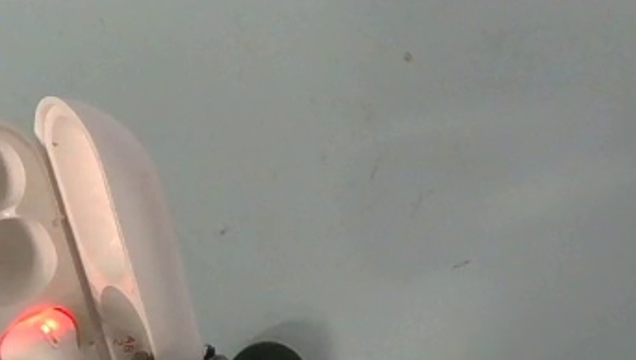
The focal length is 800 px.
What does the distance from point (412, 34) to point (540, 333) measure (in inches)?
6.58

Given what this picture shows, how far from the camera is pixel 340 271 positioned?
0.382 meters

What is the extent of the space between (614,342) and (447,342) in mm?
107

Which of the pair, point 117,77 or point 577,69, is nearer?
point 117,77

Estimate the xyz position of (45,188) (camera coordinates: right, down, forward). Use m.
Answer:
(-0.047, 0.001, 0.133)

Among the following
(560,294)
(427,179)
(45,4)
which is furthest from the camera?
(560,294)

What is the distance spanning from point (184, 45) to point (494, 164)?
17.0cm

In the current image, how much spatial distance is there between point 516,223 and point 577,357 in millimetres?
82

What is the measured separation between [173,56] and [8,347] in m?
0.241

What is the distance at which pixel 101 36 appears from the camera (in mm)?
339

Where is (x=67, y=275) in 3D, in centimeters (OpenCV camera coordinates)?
(-4.3, 1.6, 13.3)

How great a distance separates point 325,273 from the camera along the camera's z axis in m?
0.378

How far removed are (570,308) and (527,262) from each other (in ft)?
0.122

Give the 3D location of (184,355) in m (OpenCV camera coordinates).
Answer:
(-0.022, 0.029, 0.127)

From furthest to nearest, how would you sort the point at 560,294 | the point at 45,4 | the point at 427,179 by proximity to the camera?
1. the point at 560,294
2. the point at 427,179
3. the point at 45,4

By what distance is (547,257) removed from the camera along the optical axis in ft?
1.434

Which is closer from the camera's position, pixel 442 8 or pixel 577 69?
pixel 442 8

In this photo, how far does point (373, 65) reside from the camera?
0.398 meters

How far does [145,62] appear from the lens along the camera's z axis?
34.7 cm

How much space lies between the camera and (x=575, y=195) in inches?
17.62

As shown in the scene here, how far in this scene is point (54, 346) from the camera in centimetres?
12.7

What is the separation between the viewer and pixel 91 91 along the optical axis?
0.335m
